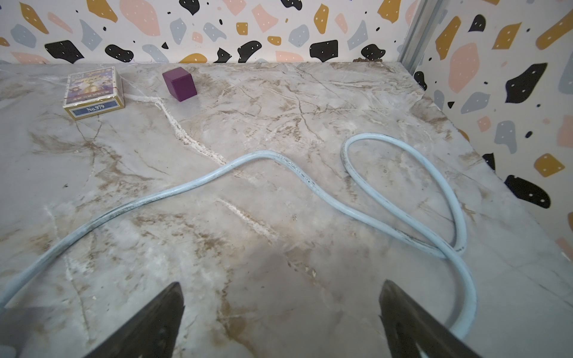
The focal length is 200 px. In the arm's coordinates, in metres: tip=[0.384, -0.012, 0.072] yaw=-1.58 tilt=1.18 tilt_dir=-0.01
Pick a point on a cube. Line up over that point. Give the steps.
Cube: pixel (179, 84)
Where the gripper would land: (282, 315)
Error right in the image ≈ -0.142 m
Error up in the image ≈ 0.247 m
Image right, in the arm's axes = (cos(yaw), sin(yaw)) = (cos(-1.58), sin(-1.58)) = (-0.009, -1.000)
Image up, in the arm's axes = (-sin(yaw), cos(yaw)) = (1.000, -0.009)
Move = error right * image right + error up * image up = -0.142 * (-0.009, -1.000) + 0.247 * (1.000, -0.009) = (0.248, 0.140) m
New position = tip + move = (0.384, -0.012) + (0.248, 0.140) = (0.632, 0.128) m
Length of the move = sqrt(0.248^2 + 0.140^2) = 0.285 m
Lined up already (within 0.02 m)? 0.285 >= 0.02, so no
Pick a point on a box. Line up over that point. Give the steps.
Box: pixel (93, 93)
Where the gripper would land: (282, 315)
Error right in the image ≈ -0.251 m
Error up in the image ≈ 0.227 m
Image right, in the arm's axes = (cos(yaw), sin(yaw)) = (cos(-1.58), sin(-1.58)) = (-0.009, -1.000)
Image up, in the arm's axes = (-sin(yaw), cos(yaw)) = (1.000, -0.009)
Move = error right * image right + error up * image up = -0.251 * (-0.009, -1.000) + 0.227 * (1.000, -0.009) = (0.229, 0.249) m
New position = tip + move = (0.384, -0.012) + (0.229, 0.249) = (0.613, 0.237) m
Length of the move = sqrt(0.229^2 + 0.249^2) = 0.338 m
Lined up already (within 0.02 m)? 0.338 >= 0.02, so no
